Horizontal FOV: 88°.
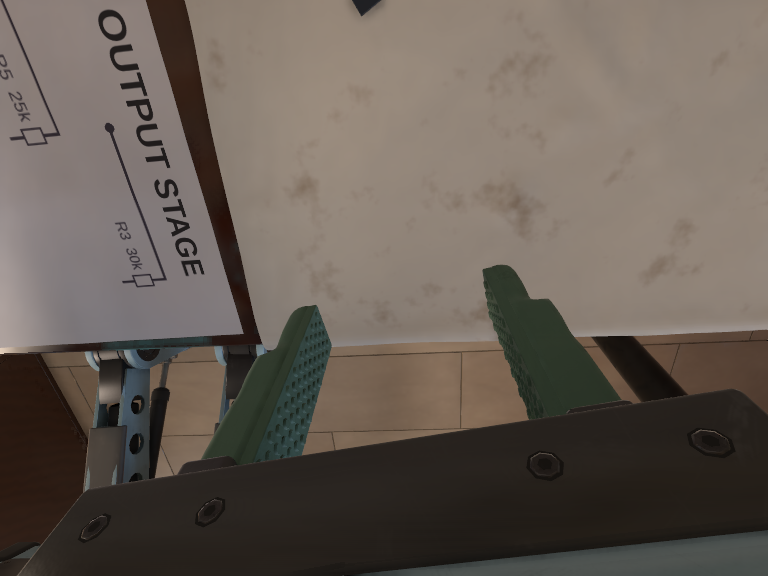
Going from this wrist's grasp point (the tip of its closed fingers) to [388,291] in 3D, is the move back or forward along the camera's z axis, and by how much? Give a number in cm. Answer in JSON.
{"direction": "forward", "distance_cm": 15.1}

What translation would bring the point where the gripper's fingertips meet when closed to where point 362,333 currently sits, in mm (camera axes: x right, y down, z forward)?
(-24, 28, 167)

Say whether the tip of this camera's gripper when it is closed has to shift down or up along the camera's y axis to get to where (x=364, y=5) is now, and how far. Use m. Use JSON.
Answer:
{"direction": "up", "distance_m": 0.165}

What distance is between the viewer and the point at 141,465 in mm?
706

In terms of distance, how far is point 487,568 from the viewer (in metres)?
0.045

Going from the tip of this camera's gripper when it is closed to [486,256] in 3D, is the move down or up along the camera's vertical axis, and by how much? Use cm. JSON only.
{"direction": "up", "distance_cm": 3.1}

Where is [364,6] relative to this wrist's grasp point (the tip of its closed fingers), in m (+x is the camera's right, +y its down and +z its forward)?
(-0.018, -0.164, 0.069)

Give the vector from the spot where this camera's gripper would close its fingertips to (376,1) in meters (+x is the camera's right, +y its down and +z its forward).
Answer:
(-0.011, -0.166, 0.067)

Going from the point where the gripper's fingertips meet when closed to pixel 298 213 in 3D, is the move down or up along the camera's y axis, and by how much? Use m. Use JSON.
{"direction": "up", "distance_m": 0.060}

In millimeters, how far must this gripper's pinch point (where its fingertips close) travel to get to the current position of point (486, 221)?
149

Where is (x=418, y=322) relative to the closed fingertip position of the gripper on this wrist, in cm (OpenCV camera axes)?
(2.0, 1.9, 16.1)

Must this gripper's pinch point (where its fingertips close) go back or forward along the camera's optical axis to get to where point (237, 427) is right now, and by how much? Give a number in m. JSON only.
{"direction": "back", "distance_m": 0.055}

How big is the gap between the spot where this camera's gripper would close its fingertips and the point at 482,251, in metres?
0.151

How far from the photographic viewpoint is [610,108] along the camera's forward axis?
241mm

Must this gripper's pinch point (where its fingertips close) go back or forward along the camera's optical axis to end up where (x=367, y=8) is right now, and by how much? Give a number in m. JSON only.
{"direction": "forward", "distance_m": 0.069}

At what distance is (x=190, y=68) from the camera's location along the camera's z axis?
24.1 cm

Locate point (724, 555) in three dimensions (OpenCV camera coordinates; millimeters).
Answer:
(34, 27, 40)
